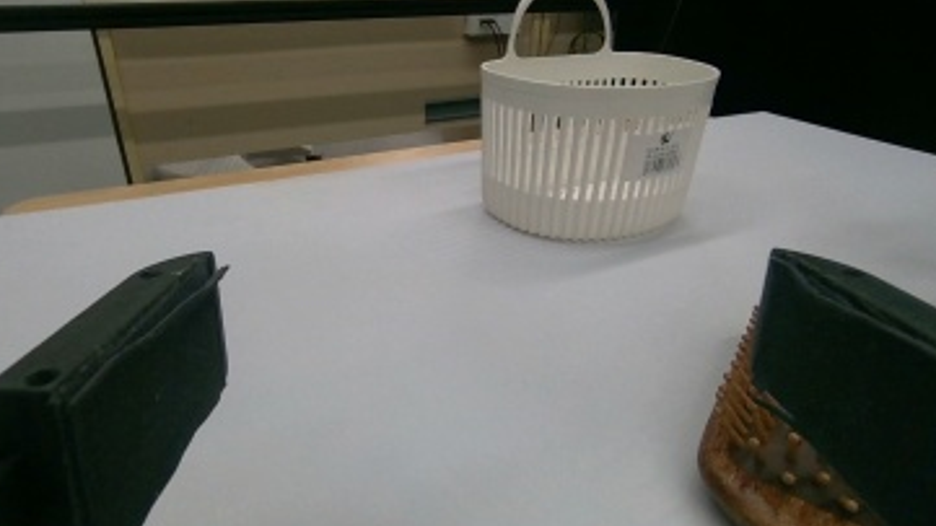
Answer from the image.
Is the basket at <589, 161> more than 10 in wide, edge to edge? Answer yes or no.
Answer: No.
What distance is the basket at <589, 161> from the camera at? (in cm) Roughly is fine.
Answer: Depth: 34 cm.
